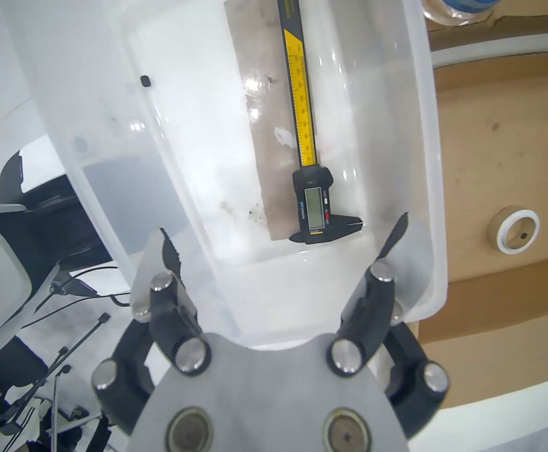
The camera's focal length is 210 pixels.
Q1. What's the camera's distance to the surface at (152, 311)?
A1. about 7 centimetres

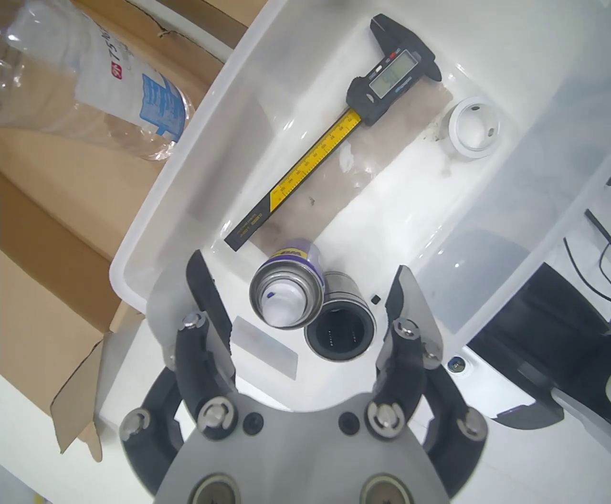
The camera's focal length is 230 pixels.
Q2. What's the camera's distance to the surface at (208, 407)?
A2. about 6 centimetres

